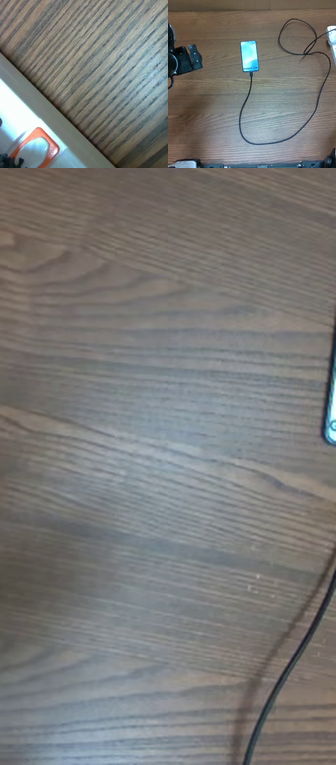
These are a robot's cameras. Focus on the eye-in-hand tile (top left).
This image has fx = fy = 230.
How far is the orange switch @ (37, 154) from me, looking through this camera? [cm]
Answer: About 11.1 cm
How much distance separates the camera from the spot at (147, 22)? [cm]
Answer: About 10.7 cm
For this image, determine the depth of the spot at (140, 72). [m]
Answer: About 0.109 m
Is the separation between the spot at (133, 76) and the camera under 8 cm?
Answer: No
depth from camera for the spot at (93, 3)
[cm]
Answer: About 12.0 cm
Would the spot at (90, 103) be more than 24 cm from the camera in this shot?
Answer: No
